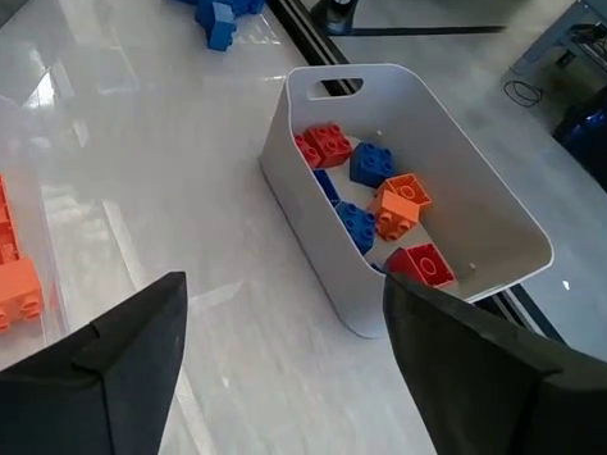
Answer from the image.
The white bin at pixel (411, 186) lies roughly 29 cm from the fingertips.
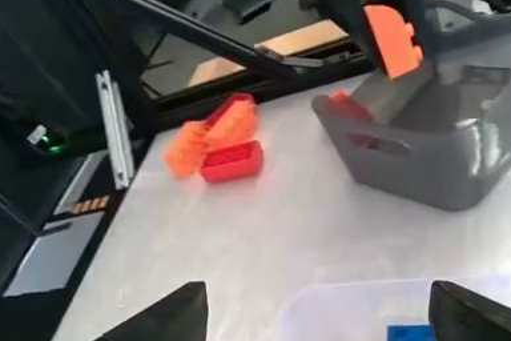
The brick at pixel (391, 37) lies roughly 23 cm from the fingertips.
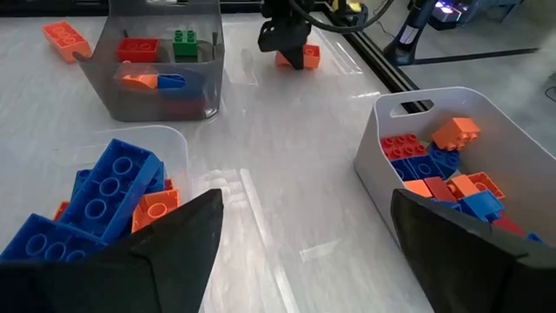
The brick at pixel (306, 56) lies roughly 35 cm from the fingertips.
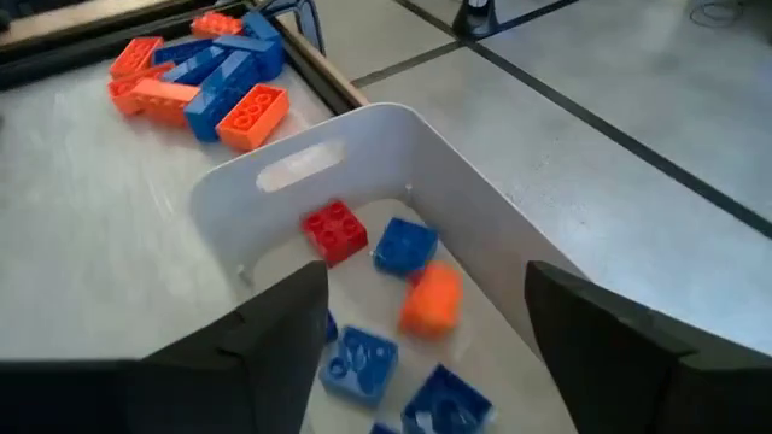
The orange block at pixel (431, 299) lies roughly 10 cm from the fingertips.
